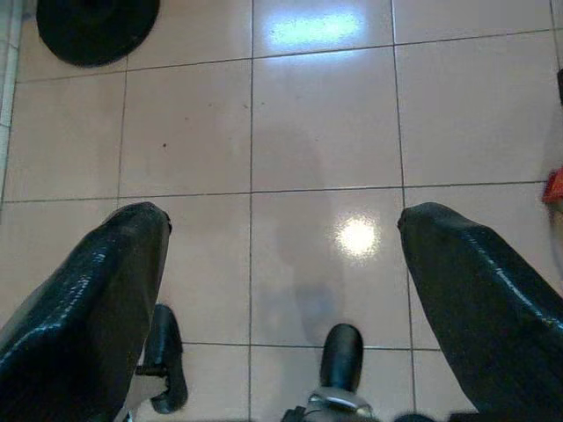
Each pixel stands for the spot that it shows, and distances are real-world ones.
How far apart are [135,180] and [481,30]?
752 mm

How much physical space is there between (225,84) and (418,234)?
73.2 centimetres

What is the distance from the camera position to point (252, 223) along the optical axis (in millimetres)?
699

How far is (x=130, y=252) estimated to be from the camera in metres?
0.073

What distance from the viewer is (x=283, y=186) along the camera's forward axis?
70.1cm

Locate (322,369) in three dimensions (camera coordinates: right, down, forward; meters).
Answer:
(0.066, 0.268, 0.588)

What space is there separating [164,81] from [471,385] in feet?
2.731

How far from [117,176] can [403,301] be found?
62.8cm

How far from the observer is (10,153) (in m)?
0.820

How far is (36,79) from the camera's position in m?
0.844

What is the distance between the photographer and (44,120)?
82.3 centimetres

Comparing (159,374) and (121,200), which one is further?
(121,200)

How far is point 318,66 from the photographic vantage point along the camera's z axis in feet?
2.386

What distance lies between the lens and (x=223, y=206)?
0.714m

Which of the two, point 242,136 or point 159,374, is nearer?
point 159,374

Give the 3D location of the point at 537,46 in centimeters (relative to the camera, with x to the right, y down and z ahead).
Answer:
(47.2, -29.9, 66.4)

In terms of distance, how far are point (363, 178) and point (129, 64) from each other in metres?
0.586

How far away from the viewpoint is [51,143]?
81.0 cm

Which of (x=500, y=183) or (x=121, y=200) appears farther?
(x=121, y=200)

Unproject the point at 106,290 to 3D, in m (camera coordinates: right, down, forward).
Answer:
(-0.031, 0.015, 0.063)

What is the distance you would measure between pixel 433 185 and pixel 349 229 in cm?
17.3
